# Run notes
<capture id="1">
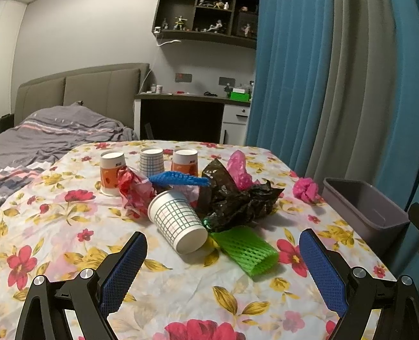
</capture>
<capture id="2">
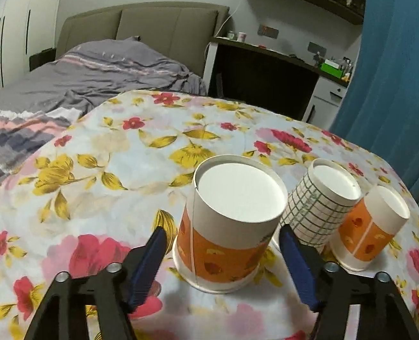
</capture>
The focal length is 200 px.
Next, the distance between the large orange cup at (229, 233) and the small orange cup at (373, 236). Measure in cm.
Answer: 14.8
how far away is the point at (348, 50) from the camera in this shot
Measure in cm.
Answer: 118.5
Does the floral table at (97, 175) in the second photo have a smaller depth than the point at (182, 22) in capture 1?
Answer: yes
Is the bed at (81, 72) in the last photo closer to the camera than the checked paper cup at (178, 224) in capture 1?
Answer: no
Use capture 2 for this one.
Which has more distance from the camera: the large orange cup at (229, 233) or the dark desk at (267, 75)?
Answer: dark desk
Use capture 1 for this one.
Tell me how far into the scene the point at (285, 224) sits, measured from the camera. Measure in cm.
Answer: 34.1
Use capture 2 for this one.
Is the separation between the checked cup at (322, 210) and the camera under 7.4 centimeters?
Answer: no
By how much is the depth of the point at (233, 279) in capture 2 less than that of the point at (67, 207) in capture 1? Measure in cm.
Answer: 19.5
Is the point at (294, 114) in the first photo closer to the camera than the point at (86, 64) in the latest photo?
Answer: yes
